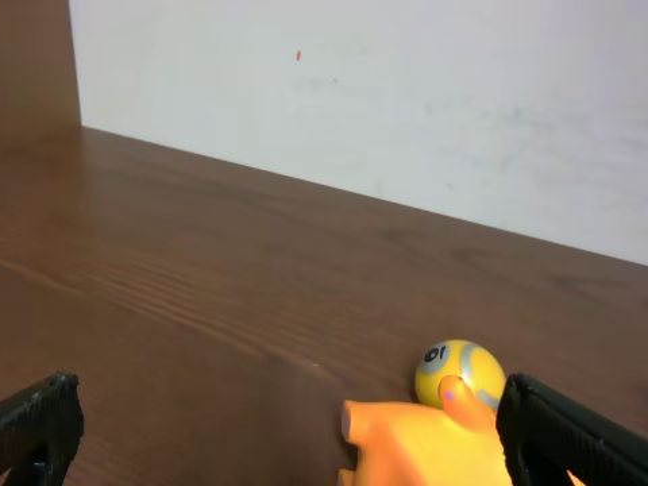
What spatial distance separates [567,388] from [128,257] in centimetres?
40.0

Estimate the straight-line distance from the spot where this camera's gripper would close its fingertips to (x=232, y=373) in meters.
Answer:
0.23

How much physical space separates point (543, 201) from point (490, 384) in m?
0.36

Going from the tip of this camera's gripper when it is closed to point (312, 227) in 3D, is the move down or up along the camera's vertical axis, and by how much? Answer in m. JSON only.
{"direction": "up", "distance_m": 0.052}

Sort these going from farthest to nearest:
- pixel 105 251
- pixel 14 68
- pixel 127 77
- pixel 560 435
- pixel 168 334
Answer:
pixel 127 77 > pixel 14 68 > pixel 105 251 > pixel 168 334 > pixel 560 435

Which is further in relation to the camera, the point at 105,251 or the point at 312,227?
the point at 312,227

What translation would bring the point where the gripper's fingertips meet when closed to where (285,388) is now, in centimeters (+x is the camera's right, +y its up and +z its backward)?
(-1.9, -7.0, -21.7)

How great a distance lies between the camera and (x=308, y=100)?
583mm

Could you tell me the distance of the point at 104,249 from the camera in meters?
0.41

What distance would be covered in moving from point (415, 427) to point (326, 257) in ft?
0.86

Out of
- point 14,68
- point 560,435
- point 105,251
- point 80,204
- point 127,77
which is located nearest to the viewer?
point 560,435

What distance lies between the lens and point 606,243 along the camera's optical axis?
1.900 ft

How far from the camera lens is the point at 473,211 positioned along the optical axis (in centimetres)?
60.1

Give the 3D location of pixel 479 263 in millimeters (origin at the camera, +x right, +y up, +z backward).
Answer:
(176, -24, -517)

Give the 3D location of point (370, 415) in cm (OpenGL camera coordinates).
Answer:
(2.4, -9.1, -23.4)

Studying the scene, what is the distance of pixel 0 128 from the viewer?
1.782ft

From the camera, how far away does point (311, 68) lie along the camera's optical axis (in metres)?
0.56

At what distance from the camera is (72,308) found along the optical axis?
338 mm

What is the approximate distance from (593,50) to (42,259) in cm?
59.9

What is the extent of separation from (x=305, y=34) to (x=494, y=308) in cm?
39.0

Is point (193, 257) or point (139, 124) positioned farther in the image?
point (139, 124)

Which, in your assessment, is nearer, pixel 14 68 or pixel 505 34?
pixel 505 34

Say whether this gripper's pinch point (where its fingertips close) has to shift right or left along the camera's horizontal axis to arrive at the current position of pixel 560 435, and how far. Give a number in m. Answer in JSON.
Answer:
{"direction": "right", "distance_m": 0.052}

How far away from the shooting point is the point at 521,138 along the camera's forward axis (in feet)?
1.79

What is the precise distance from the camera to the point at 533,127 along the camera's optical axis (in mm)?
538

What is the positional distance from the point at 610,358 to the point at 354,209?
311 mm

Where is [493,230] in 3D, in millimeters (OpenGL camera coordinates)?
(220, 17, -596)
